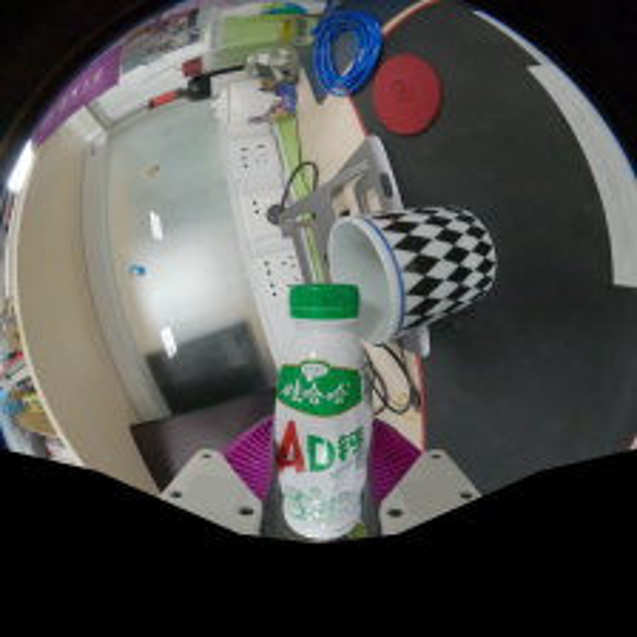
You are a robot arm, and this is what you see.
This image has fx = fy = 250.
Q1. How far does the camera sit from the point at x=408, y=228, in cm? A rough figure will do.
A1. About 12 cm.

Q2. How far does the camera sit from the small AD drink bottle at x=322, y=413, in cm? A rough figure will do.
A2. About 10 cm.

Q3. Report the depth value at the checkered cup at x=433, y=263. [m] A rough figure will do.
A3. About 0.12 m.

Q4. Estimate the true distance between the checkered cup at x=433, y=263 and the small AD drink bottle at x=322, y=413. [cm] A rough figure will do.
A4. About 9 cm.

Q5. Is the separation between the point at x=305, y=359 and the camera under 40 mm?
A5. No.

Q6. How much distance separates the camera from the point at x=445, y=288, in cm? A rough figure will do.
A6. About 13 cm.

